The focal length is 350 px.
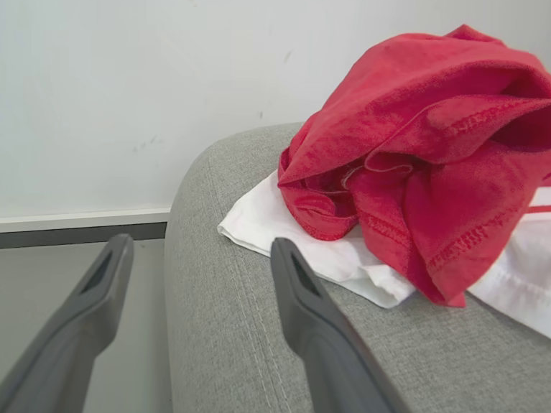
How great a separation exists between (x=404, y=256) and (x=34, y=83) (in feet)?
1.721

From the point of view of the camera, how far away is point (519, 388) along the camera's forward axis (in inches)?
5.76

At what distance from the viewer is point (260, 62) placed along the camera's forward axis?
542mm

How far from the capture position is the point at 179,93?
528 mm

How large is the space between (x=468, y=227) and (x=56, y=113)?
0.542 m

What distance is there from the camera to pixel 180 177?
612 mm

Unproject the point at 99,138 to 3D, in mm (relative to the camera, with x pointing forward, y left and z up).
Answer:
(525, 280, 110)

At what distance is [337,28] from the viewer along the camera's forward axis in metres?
0.550

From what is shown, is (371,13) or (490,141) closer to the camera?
(490,141)

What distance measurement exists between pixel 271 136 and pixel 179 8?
10.82 inches

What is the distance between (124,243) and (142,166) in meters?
0.525

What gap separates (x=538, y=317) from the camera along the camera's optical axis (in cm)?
16.0

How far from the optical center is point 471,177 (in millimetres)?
154

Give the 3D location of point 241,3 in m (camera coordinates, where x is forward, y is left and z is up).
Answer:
(0.488, 0.047, 0.276)

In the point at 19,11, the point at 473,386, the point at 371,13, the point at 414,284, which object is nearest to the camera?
the point at 473,386

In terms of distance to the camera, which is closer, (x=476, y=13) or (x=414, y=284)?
(x=414, y=284)

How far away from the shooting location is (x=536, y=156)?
0.464 ft

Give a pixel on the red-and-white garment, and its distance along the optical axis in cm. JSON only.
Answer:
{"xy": [429, 174], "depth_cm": 17.9}
